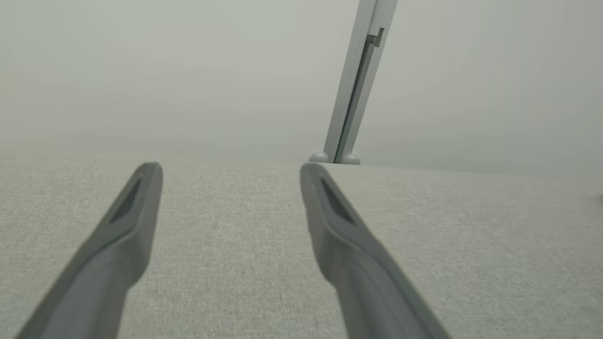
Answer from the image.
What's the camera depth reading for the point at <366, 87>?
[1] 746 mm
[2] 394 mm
1
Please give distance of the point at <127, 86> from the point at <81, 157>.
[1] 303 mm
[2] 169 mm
1
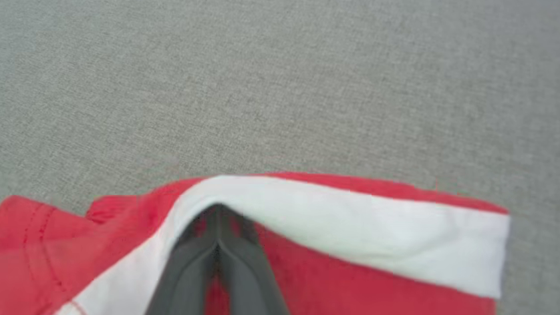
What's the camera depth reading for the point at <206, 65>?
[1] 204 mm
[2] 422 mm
1
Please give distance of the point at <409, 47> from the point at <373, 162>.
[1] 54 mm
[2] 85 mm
2
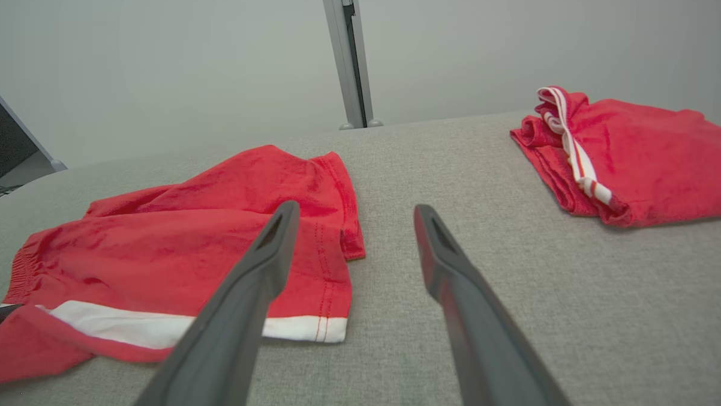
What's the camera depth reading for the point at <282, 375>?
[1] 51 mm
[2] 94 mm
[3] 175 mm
3
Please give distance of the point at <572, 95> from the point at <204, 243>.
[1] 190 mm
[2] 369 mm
2
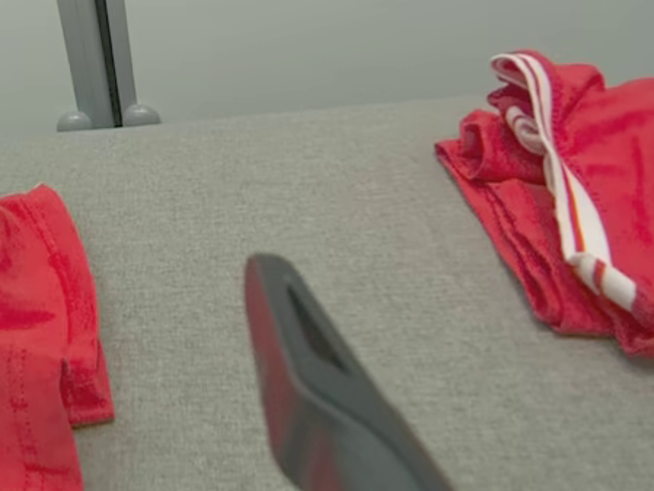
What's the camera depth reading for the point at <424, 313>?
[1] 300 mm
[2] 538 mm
1
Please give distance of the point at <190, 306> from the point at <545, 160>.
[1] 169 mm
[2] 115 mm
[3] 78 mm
1
